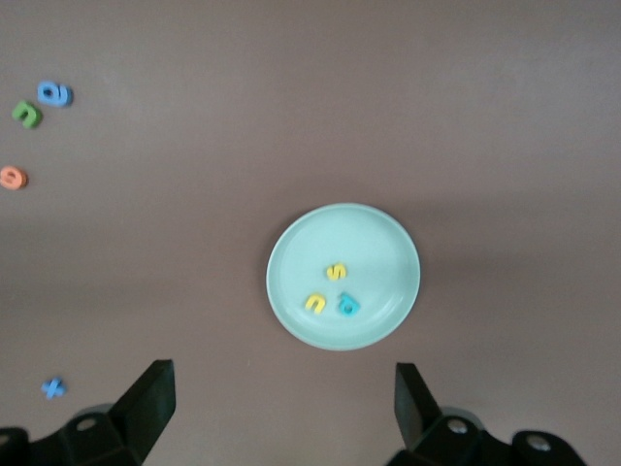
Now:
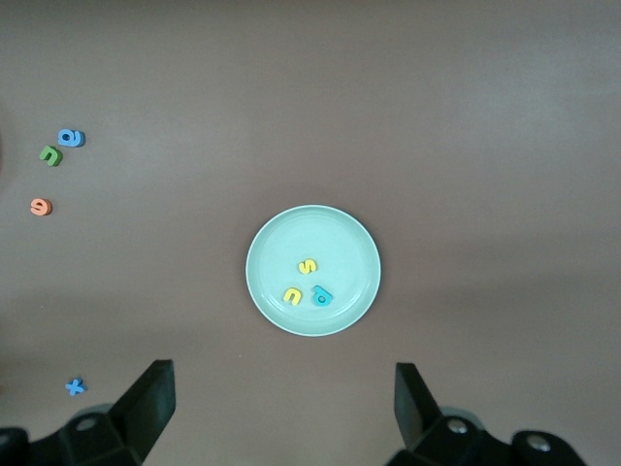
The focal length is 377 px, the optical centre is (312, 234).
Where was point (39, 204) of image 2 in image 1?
[11, 174]
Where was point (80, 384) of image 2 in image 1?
[59, 386]
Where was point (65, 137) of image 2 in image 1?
[47, 93]
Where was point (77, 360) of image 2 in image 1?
[56, 360]
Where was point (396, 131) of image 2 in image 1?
[454, 125]
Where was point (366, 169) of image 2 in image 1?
[414, 166]
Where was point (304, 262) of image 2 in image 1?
[333, 267]
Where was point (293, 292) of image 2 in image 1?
[317, 299]
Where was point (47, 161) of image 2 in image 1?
[21, 121]
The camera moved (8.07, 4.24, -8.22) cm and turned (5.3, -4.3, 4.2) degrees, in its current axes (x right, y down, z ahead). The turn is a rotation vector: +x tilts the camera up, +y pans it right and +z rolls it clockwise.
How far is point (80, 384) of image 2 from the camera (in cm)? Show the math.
In image 1: (59, 386)
Lens distortion: small
With the camera's turn undone = (59, 386) rotated by (-5.3, 4.3, -4.2) degrees = (101, 438)
Disparity in y = 438 - 384 = 54 px
Pixels from centre = 438 - 234 = 204 px
Depth = (focal length * move down - pixels from centre * move ahead) / disparity = (377 * 4.24 - 204 * (-8.22)) / 54 = (1598.48 - (-1676.88)) / 54 = 3275.36 / 54 = 60.7 cm
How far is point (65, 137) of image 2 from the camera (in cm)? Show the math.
In image 1: (47, 93)
Lens distortion: small
With the camera's turn undone = (47, 93) rotated by (-5.3, 4.3, -4.2) degrees = (86, 154)
Disparity in x = 86 - 65 = 21 px
Pixels from centre = 86 - 312 = -226 px
Depth = (focal length * move right - pixels from centre * move ahead) / disparity = (377 * 8.07 - (-226) * (-8.22)) / 21 = (3042.39 - 1857.72) / 21 = 1184.67 / 21 = 56.4 cm
